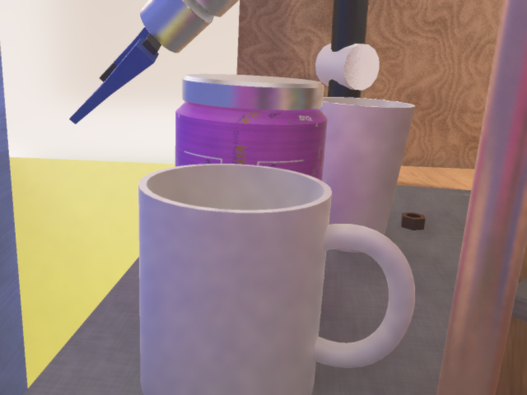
Query: is the nut @ (412, 220) further away than 1 metre from cam
True or false?
Result: false
Query: I'm trying to figure out if the cup @ (364, 158) or the mug @ (248, 281) is closer to the camera. Which?
Result: the mug
Query: Tell me: the spot at (360, 151) or the spot at (268, 306), which is nearer the camera?
Result: the spot at (268, 306)
Query: Which is nearer in depth, the spot at (54, 207) or the spot at (296, 144)?
Result: the spot at (296, 144)
Query: camera to the spot at (337, 235) distance pls
Round it.
Result: 0.20 metres
Query: How far from the camera would you say the spot at (192, 320) is? Round it.
Result: 0.19 metres
Query: Tell me the distance from the camera to the spot at (275, 260). Round it.
Result: 0.18 metres
Query: Estimate the true distance between the cup @ (364, 158) and the mug @ (248, 281). Round it.
Result: 0.21 metres
